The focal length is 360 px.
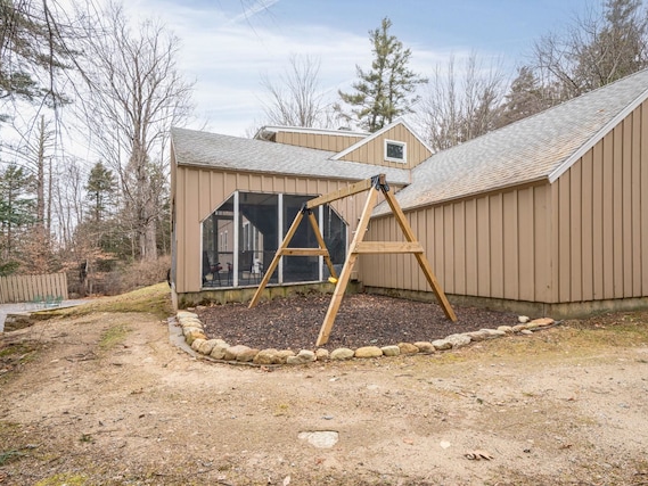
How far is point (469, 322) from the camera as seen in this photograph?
18.4 feet

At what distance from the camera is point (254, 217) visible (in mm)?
8273

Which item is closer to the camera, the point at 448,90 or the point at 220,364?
the point at 220,364

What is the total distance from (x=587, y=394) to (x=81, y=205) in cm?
2439

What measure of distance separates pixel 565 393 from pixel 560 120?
670 centimetres

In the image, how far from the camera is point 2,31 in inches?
111

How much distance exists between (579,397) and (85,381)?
4.50m

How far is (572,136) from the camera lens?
21.0ft

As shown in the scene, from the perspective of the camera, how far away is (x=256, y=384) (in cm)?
335

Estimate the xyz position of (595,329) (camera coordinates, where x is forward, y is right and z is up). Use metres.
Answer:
(5.23, 3.97, -1.27)

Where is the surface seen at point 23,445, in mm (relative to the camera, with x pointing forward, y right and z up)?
(2236, -1900, -1280)

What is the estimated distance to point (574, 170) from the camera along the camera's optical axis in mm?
5787

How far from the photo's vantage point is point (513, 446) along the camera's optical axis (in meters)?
2.18

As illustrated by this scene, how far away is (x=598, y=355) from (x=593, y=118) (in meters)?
4.65

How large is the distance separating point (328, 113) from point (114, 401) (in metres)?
21.6

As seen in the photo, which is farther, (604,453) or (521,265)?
(521,265)

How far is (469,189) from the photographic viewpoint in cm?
695

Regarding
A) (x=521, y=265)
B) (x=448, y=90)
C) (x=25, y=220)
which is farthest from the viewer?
(x=448, y=90)

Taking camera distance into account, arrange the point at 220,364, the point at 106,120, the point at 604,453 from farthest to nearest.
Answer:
the point at 220,364, the point at 106,120, the point at 604,453

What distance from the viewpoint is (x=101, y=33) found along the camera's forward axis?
290 cm

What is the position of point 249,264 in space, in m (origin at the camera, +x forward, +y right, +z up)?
(8.14, -1.70, -0.50)

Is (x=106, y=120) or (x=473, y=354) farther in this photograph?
(x=473, y=354)

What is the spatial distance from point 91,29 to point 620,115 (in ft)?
25.3
